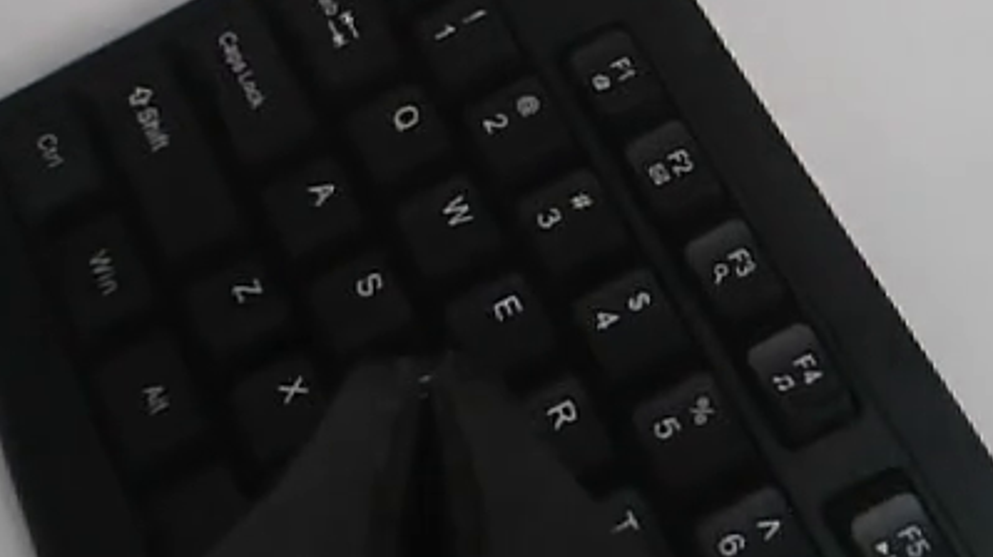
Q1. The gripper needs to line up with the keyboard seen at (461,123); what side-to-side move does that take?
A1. 0.9 centimetres right, approximately.

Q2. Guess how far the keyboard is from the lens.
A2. Estimated at 21.2 centimetres.

